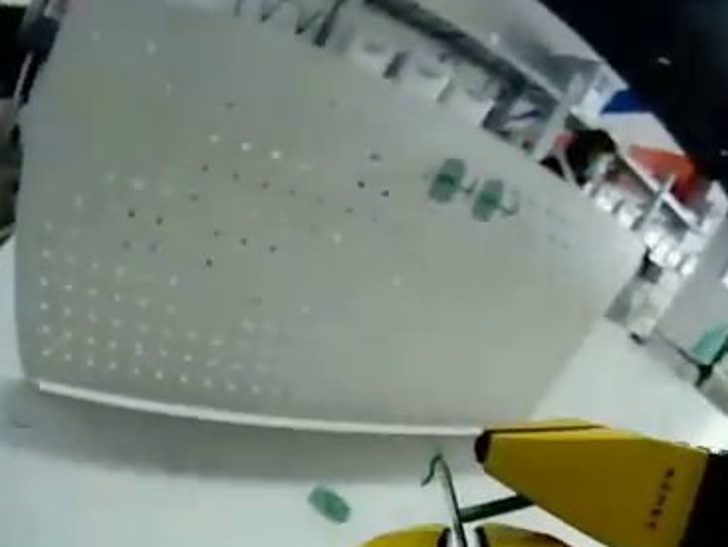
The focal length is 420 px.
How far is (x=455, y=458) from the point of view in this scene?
1.674 feet

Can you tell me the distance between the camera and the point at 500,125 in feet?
9.652

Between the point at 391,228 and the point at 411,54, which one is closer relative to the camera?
the point at 391,228

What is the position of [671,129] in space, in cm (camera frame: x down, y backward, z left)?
(-163.0, -333.9, -303.2)

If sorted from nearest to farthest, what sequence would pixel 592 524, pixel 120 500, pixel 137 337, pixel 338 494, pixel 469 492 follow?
pixel 592 524 < pixel 120 500 < pixel 137 337 < pixel 338 494 < pixel 469 492

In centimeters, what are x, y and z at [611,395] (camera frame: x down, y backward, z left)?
(31.9, -94.7, -65.1)

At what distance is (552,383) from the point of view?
0.591 metres

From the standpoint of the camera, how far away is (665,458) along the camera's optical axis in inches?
2.37

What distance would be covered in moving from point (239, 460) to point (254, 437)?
42 mm

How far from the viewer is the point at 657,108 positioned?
313.5 cm

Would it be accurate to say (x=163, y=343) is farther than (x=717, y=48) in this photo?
No

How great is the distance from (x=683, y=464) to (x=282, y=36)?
13.15 inches

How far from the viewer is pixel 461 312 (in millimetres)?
460

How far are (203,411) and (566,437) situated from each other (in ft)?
1.375

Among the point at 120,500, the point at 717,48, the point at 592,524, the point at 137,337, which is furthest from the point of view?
the point at 717,48

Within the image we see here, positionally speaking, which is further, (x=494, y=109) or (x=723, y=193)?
(x=723, y=193)

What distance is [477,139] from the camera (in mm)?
364

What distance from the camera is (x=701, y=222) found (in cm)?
370.5

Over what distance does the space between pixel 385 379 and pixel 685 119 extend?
13.873 feet

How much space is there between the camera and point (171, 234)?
326 millimetres

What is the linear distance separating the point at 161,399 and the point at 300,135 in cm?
29.1

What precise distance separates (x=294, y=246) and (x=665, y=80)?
3.783 meters

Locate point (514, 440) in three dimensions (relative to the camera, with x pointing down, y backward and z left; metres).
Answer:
(0.034, -0.076, -0.030)
